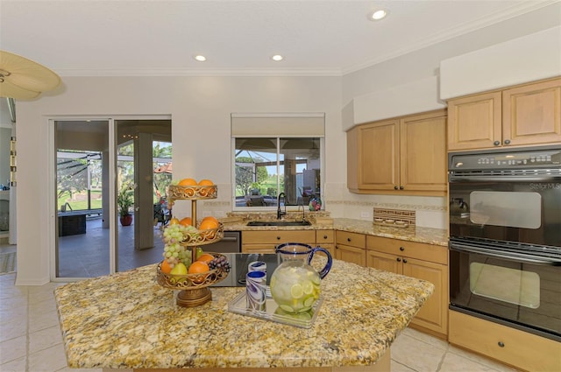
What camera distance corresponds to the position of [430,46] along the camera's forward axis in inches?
111

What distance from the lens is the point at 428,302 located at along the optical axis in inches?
89.0

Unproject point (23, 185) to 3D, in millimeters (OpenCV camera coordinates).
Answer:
(-3543, -12, 3494)

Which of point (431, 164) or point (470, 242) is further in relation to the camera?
point (431, 164)

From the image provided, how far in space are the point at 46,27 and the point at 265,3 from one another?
2251 mm

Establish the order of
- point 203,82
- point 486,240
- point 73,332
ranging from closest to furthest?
point 73,332 → point 486,240 → point 203,82

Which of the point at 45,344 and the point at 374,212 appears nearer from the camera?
the point at 45,344

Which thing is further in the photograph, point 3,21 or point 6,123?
point 6,123

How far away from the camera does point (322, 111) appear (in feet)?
11.7

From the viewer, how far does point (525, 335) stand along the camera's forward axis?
1.83m

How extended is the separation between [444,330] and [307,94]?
3.07 meters

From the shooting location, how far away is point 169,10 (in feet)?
7.53

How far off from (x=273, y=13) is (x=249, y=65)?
1105 mm

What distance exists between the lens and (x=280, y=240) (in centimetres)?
293

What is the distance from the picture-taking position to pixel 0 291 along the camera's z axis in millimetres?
3268

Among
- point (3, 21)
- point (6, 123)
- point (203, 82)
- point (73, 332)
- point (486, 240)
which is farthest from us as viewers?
point (6, 123)

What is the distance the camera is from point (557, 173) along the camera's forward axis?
172 cm

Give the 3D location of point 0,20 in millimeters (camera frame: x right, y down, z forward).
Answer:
(-2663, -1575, 2412)

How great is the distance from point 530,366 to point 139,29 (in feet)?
14.4

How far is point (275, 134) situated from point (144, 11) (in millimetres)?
1951

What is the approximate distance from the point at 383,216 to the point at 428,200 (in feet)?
1.71

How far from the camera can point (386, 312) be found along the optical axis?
0.98 meters

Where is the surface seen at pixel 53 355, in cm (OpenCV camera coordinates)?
(-188, 141, 210)
